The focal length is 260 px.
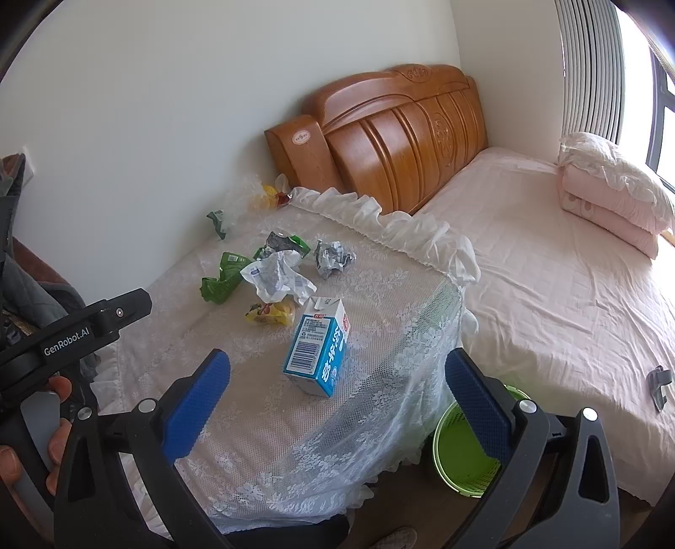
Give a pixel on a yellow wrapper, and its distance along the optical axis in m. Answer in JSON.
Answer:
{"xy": [272, 313], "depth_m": 0.372}

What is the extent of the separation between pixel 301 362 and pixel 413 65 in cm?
122.8

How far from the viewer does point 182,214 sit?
59.8 centimetres

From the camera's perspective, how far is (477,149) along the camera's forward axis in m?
1.297

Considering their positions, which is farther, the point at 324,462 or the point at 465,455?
the point at 465,455

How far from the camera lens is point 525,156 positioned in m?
1.225

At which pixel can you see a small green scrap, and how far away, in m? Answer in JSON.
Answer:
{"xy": [217, 223], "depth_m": 0.607}

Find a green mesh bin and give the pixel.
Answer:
[473,448]

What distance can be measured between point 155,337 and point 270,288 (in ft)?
1.008

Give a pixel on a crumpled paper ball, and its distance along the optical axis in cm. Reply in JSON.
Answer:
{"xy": [333, 258], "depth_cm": 41.6}

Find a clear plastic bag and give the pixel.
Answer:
(249, 194)

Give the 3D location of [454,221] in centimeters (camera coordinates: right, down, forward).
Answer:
(46.6, -22.7, 94.2)

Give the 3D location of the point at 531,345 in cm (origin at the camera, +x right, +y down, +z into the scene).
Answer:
(52.2, 18.0, 53.8)

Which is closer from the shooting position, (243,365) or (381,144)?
(243,365)

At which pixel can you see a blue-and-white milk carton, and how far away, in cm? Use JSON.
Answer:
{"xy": [319, 349], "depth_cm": 27.3}

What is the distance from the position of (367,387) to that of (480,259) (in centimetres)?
68.4

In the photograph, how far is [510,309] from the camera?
0.634 m

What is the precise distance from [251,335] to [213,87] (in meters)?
0.637

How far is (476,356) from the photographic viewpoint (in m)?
0.607

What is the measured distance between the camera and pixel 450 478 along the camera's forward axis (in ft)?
1.723

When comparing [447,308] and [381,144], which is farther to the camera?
[381,144]

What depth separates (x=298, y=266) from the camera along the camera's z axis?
47.6 centimetres

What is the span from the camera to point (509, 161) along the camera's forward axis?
3.943 feet
